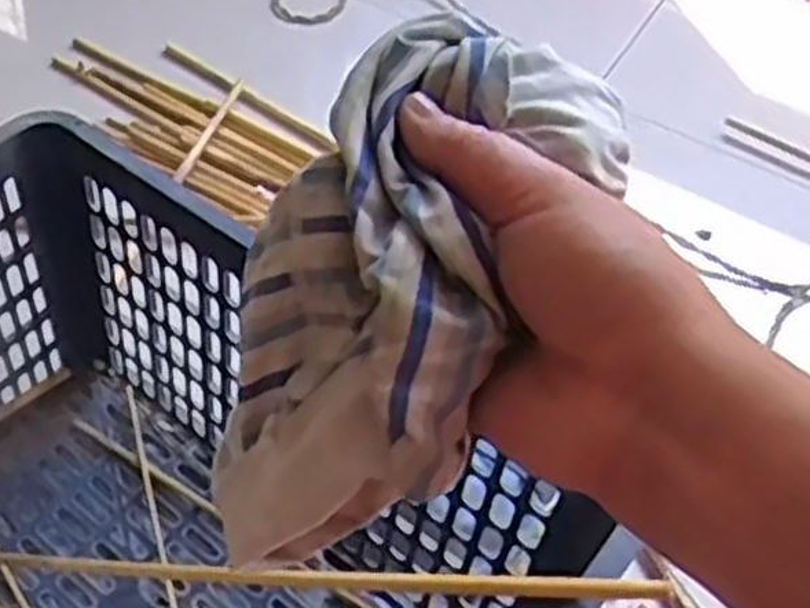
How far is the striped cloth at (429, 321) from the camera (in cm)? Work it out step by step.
Edges: (536, 46), (235, 566)
Physical size ~ 17.9 cm
Size in pixels = sqrt((536 - 235)**2 + (566 - 46)**2) = 601 px
Focal length ~ 1000 px
Distance = focal length * physical size / size in pixels = 1000 * 17.9 / 601 = 29.8 cm
